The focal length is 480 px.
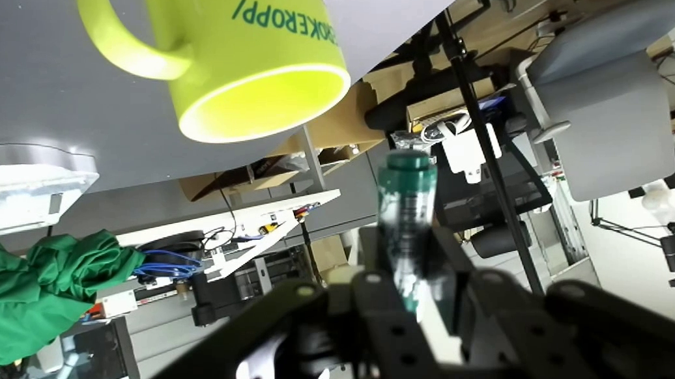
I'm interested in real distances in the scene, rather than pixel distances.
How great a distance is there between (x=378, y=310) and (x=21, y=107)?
1.164 feet

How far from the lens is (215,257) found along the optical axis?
172.9cm

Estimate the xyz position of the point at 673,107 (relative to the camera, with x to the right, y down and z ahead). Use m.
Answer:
(1.648, -0.400, 2.428)

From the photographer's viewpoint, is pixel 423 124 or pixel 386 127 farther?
pixel 386 127

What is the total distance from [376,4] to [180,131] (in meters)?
0.25

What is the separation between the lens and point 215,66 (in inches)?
7.61

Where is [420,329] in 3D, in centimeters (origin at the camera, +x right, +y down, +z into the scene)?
(1.7, 2.9, 9.8)

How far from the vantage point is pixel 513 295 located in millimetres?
121

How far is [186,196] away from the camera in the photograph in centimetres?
211.0

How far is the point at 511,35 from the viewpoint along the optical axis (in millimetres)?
2795

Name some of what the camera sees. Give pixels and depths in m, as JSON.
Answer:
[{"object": "green cup", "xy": [240, 53], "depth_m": 0.192}, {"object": "green cloth", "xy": [25, 294], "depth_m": 1.087}, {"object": "marker", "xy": [406, 205], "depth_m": 0.155}, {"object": "bench", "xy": [19, 99], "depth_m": 0.338}]

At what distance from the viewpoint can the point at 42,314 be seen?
116.7 cm

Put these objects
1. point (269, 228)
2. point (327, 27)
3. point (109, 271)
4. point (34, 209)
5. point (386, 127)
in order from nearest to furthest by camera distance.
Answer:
point (327, 27)
point (34, 209)
point (109, 271)
point (269, 228)
point (386, 127)

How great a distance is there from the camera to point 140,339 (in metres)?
2.73

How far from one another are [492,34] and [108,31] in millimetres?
2781

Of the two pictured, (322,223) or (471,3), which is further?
(322,223)

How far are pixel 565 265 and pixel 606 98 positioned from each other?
12.832ft

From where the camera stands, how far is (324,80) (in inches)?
9.31
